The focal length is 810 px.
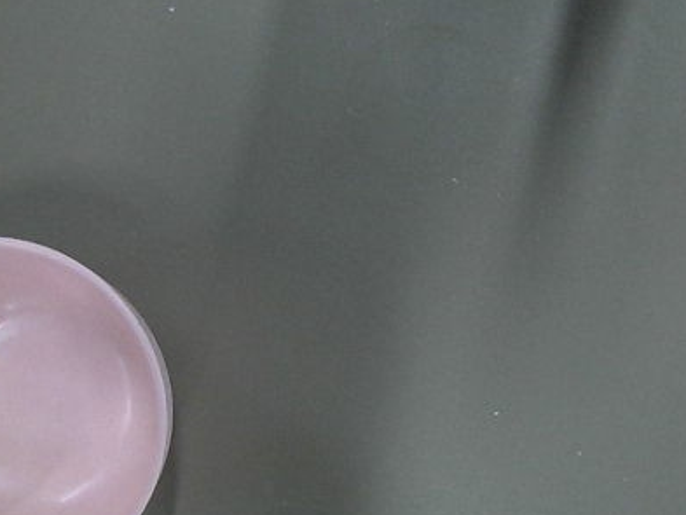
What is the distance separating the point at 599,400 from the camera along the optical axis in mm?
337

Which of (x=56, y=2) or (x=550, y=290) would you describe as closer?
(x=550, y=290)

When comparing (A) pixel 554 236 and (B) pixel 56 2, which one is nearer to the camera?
(A) pixel 554 236

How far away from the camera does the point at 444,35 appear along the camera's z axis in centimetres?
35.1

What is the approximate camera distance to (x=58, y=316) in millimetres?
352

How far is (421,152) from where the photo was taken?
1.147 feet

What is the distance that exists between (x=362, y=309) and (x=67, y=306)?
12.4cm

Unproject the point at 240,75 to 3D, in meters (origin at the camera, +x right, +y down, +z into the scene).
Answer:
(-0.044, -0.078, 0.359)

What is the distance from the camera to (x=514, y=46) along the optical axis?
0.347 meters

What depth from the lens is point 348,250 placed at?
1.152ft

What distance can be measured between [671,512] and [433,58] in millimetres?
220

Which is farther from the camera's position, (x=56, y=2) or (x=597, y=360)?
(x=56, y=2)

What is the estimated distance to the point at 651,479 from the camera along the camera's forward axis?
0.333 meters

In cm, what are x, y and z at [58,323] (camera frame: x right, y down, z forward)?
(-12.1, 2.9, 35.4)

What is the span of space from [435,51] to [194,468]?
20.9 cm

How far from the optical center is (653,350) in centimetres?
33.5

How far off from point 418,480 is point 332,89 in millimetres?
173

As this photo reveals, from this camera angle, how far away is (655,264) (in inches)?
13.26

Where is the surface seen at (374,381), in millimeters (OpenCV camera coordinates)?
(14, 54, 348)

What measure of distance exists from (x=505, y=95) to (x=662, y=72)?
0.067 meters

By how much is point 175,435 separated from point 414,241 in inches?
5.32
